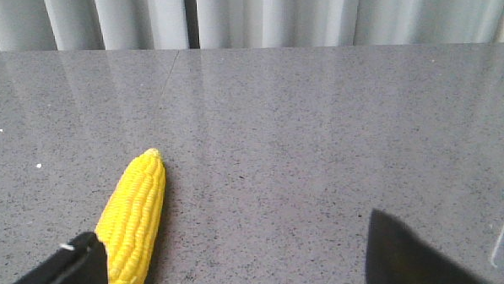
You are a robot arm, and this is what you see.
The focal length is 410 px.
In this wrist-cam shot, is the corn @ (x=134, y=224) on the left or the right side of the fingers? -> Left
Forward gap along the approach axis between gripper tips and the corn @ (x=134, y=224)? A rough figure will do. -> Approximately 19 centimeters
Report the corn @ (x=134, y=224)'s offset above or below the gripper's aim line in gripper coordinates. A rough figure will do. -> Down: 10 centimeters
